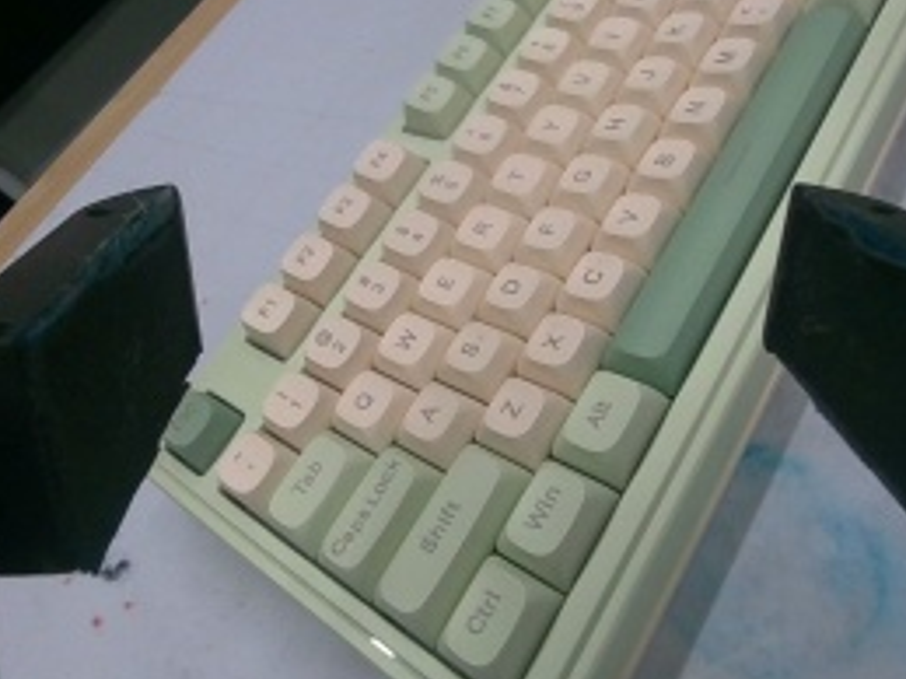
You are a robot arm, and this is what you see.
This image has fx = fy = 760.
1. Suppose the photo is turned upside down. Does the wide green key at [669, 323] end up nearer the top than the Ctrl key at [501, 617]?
no
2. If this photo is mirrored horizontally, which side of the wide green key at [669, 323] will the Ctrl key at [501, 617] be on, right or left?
right
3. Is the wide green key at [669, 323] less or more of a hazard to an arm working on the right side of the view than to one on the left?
more
